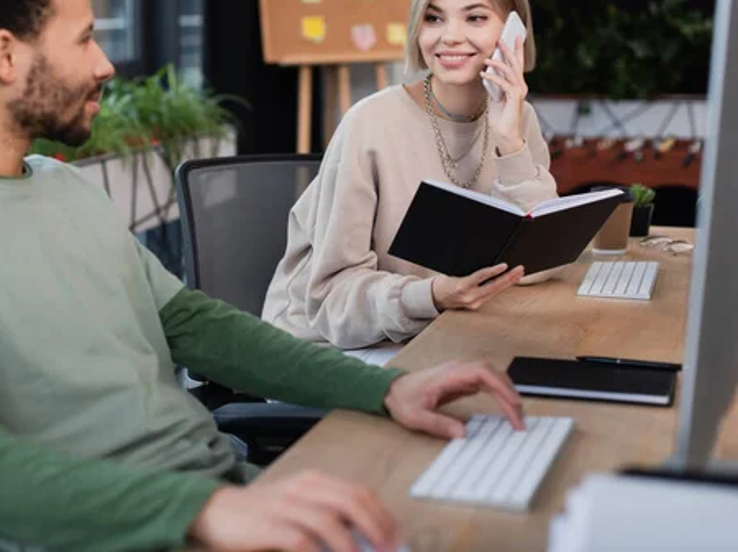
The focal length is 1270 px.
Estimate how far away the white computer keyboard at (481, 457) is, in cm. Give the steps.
Edges: (410, 494), (573, 421)
Physical span ≈ 17.6 cm
Span in the image = √((573 - 410)² + (494 - 421)²) = 179 px
Distance = focal length × physical span / span in the image = 1270 × 17.6 / 179 = 124.9 cm
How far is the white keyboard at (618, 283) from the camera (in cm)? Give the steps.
Edges: (582, 280), (656, 282)
Physical span ≈ 13.1 cm
Span in the image = √((656 - 582)² + (282 - 280)²) = 74 px
Distance = focal length × physical span / span in the image = 1270 × 13.1 / 74 = 224.8 cm
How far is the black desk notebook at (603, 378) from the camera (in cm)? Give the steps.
Edges: (505, 372), (675, 386)
Physical span ≈ 21.3 cm
Span in the image = √((675 - 505)² + (386 - 372)²) = 171 px
Distance = focal length × physical span / span in the image = 1270 × 21.3 / 171 = 158.2 cm
